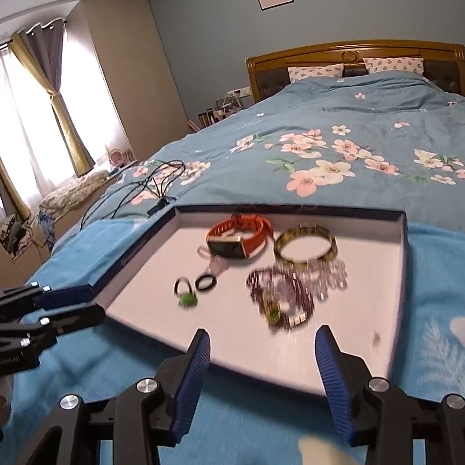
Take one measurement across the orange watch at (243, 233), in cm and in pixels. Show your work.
True span: about 7.1 cm
Edges: (211, 253), (267, 220)
Span in the image = sqrt((267 - 211)^2 + (253 - 220)^2) = 65 px
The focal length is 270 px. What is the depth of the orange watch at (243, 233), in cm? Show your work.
Distance from the camera = focal length * true span / span in the image = 270 * 7.1 / 65 = 29.5 cm
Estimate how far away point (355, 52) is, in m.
1.430
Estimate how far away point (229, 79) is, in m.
2.098
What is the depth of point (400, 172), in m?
0.518
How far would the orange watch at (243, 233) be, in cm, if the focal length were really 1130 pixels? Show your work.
Distance from the camera = focal length * true span / span in the image = 1130 * 7.1 / 65 = 123.4 cm
